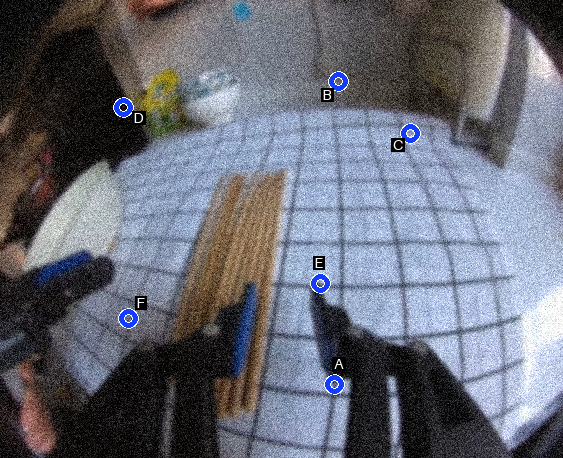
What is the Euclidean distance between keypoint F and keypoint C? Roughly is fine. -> ~408 millimetres
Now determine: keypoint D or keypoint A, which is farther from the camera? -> keypoint D
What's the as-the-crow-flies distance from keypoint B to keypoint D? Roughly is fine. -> ~542 millimetres
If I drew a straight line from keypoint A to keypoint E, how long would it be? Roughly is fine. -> ~75 millimetres
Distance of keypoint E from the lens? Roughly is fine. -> ~158 millimetres
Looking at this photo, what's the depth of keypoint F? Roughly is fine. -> ~166 millimetres
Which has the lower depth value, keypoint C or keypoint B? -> keypoint C
